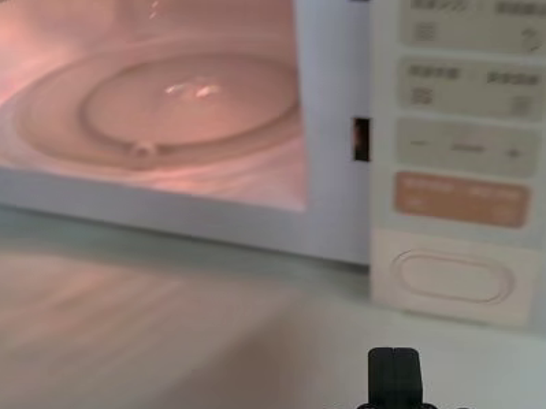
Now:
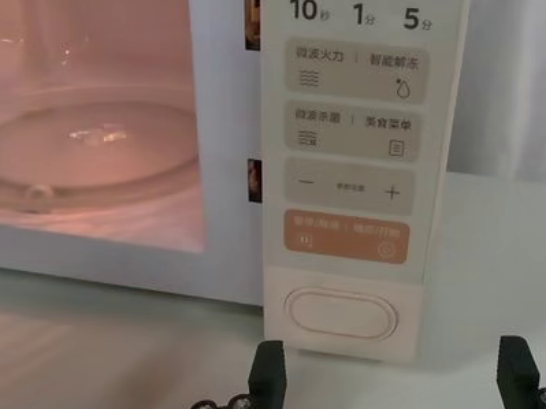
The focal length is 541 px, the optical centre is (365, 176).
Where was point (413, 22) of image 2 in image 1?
out of view
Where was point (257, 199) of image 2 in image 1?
[364, 158]
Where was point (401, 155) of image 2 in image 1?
[526, 113]
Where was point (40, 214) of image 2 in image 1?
[146, 171]
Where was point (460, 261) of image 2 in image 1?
out of view
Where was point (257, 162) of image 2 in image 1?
[364, 120]
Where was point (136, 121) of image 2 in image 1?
[226, 73]
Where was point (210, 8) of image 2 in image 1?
out of view
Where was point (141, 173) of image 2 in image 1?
[237, 127]
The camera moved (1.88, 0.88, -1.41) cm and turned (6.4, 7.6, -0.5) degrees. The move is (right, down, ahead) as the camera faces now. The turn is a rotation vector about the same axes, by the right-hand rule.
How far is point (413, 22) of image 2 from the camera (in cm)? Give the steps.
Match in image 1: out of view, so can't triangulate
Depth ≈ 20.6 cm
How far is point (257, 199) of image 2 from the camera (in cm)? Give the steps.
Match in image 1: (364, 158)
Lens distortion: small
With the camera's turn undone = (364, 158) rotated by (-6.4, -7.6, 0.5) degrees = (292, 218)
Parallax in x = 292 - 257 = 35 px
Pixels from centre = 292 - 365 = -73 px
Depth = (focal length * move right - pixels from centre * move ahead) / parallax = (541 * 1.88 - (-73) * (-1.41)) / 35 = (1017.08 - 102.93) / 35 = 914.15 / 35 = 26.1 cm
